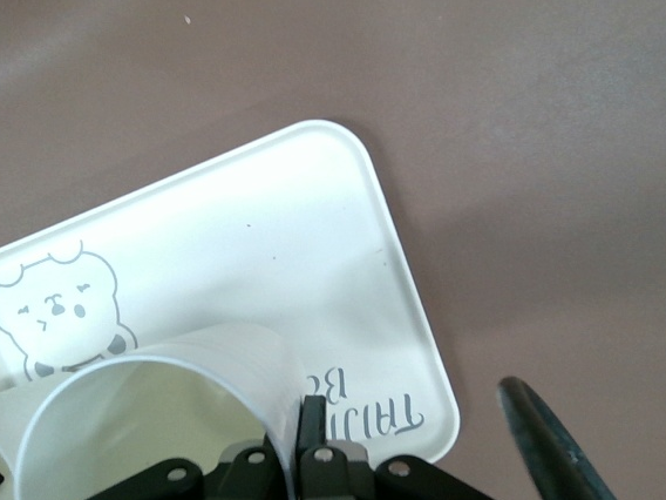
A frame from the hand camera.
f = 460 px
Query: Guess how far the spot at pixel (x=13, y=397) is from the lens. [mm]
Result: 278
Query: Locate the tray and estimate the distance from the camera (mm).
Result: (x=269, y=229), 277 mm
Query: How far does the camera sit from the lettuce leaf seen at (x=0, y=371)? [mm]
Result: Not in this picture
